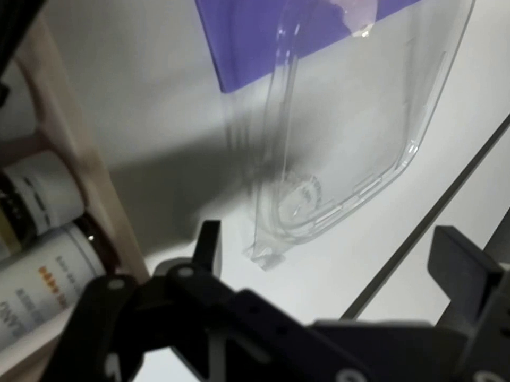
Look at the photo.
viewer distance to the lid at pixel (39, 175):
0.104 m.
